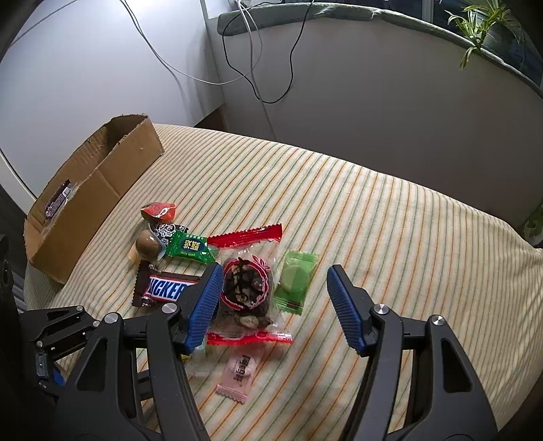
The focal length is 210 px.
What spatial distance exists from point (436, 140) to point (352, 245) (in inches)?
18.55

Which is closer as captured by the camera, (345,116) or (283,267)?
(283,267)

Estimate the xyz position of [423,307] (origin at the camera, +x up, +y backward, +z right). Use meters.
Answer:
(-0.070, -0.119, 0.114)

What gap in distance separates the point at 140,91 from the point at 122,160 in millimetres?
307

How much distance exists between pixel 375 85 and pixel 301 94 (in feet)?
0.655

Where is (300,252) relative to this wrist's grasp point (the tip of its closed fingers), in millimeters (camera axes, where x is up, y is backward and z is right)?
(8, -33, 20)

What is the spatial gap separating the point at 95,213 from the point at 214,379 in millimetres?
230

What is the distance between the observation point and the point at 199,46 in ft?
1.433

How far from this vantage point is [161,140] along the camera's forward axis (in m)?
0.295

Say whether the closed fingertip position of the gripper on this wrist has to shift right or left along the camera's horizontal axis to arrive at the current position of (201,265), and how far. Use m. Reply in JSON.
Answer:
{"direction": "left", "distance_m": 0.062}

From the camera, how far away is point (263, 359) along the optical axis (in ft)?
0.388

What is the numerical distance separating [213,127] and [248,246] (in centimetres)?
68.0

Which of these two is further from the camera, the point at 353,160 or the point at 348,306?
the point at 353,160

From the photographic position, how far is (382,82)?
363 millimetres

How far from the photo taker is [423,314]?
0.379 feet

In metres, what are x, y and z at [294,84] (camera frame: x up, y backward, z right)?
(0.350, -0.482, 0.055)

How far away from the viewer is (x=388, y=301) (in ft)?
0.423

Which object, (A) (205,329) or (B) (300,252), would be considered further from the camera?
(B) (300,252)

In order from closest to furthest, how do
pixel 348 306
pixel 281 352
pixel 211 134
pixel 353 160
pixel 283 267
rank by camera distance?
1. pixel 348 306
2. pixel 281 352
3. pixel 283 267
4. pixel 211 134
5. pixel 353 160

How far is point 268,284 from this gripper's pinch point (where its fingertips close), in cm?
0.9

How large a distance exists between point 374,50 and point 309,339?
1.716 feet

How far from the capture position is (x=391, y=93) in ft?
1.224

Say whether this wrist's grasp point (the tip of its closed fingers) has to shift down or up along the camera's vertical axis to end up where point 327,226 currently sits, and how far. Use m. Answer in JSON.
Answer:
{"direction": "up", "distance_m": 0.027}

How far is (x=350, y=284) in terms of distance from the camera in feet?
0.310

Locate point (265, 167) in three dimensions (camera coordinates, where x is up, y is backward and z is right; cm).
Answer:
(5.2, -22.4, -0.9)

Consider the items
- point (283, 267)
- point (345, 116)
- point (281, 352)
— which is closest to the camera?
point (281, 352)

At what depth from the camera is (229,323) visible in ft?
0.405
